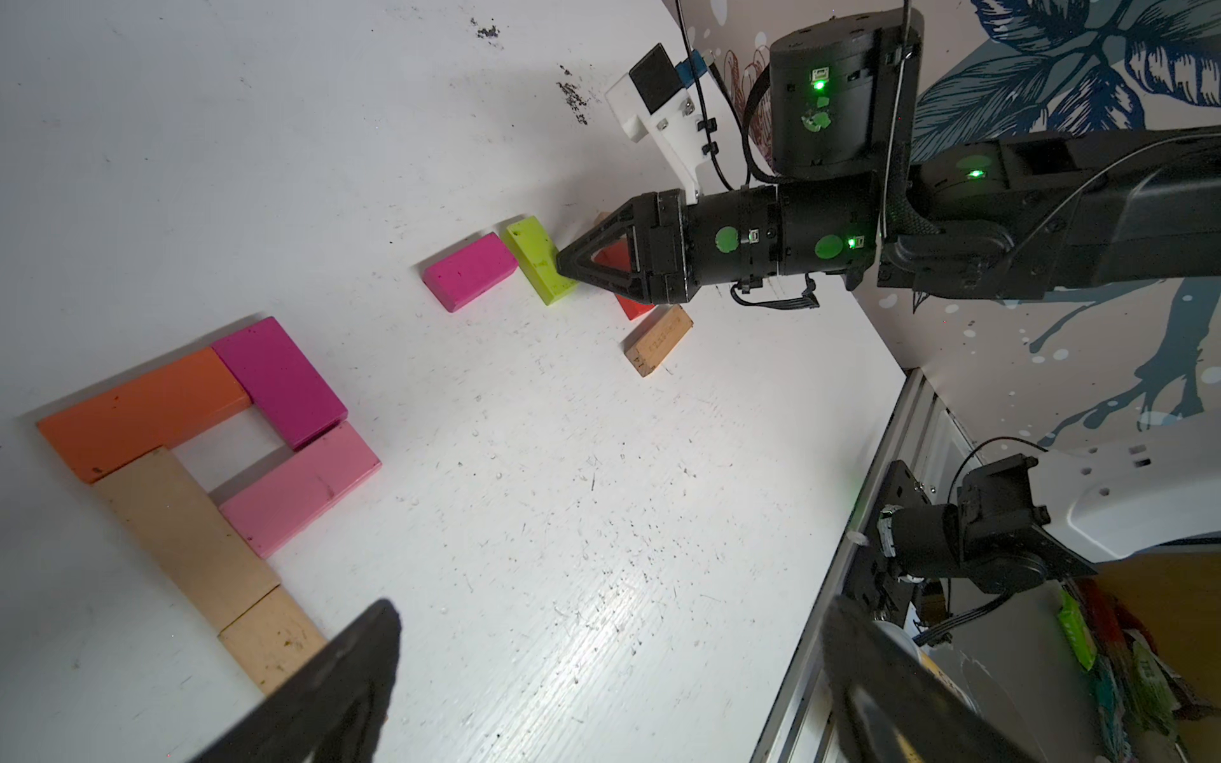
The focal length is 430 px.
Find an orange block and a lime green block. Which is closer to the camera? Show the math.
Orange block: at (154, 411), depth ≈ 18.6 cm
Lime green block: at (528, 240), depth ≈ 32.2 cm
Comparison: 18.6 < 32.2
Closer to the camera: orange block
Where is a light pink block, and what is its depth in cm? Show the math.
Position in the image: (269, 512)
Edge pixels: (282, 464), (321, 513)
Size in pixels = √((321 - 282)² + (513 - 464)²) = 63 px
Actual size ≈ 2.9 cm
Distance from the camera = focal length · actual size / size in pixels = 430 · 2.9 / 63 = 19.8 cm
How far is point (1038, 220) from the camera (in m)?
0.21
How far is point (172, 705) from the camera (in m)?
0.17
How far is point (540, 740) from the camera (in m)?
0.23
